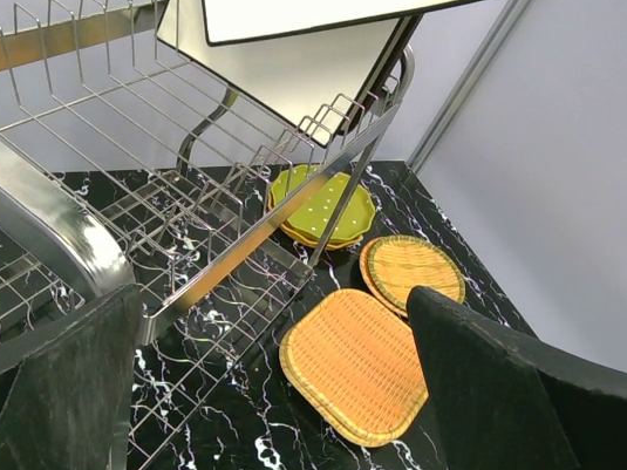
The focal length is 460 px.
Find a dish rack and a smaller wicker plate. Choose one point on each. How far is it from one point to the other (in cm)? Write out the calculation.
Dish rack: at (111, 120), depth ≈ 71.8 cm
Smaller wicker plate: at (348, 356), depth ≈ 65.8 cm
Difference in the image plane ≈ 51.1 cm
Depth difference = 71.8 - 65.8 = 6.0 cm
Straight-line distance = √(difference in the image plane² + depth difference²) = √(51.1² + 6.0²) = 51.5 cm
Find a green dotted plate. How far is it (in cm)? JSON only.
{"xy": [309, 219], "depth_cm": 81.9}
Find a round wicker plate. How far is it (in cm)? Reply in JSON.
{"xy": [403, 263], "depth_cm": 82.5}
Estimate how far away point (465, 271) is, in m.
0.895
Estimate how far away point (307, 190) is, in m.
0.346
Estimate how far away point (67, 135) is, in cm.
70.8
